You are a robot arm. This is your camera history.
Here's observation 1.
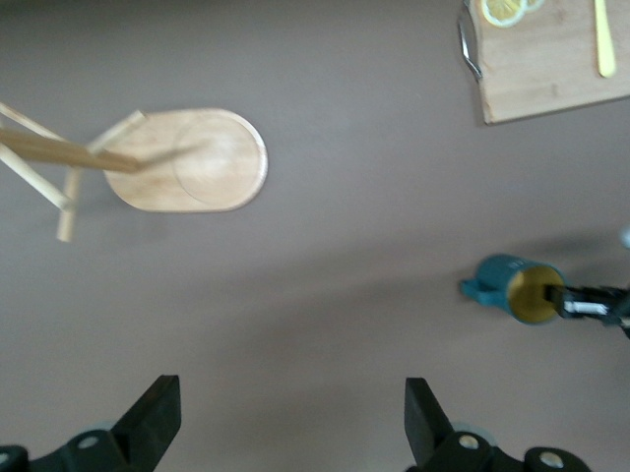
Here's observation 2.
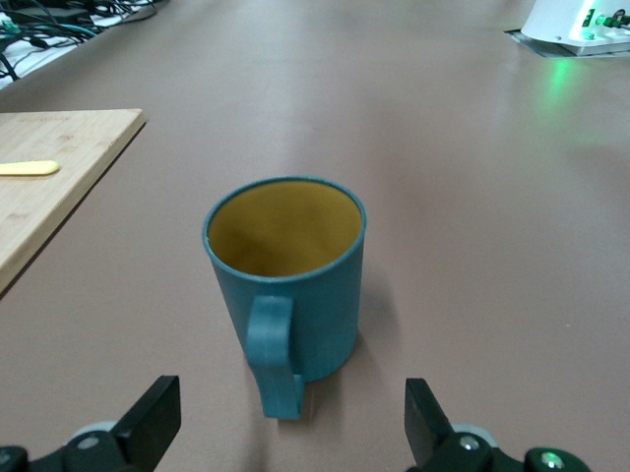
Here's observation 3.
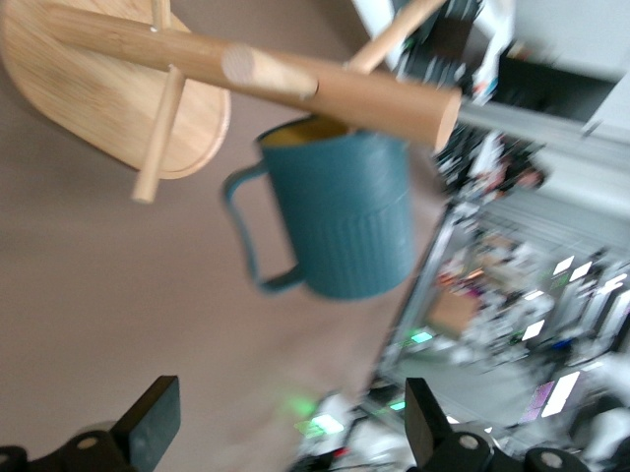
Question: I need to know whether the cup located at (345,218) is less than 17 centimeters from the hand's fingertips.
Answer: yes

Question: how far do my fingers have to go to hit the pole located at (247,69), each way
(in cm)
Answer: 1.7 centimeters left; 13.0 centimeters up; 0.5 centimeters back

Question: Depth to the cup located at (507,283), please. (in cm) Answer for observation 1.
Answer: ~47.6 centimeters

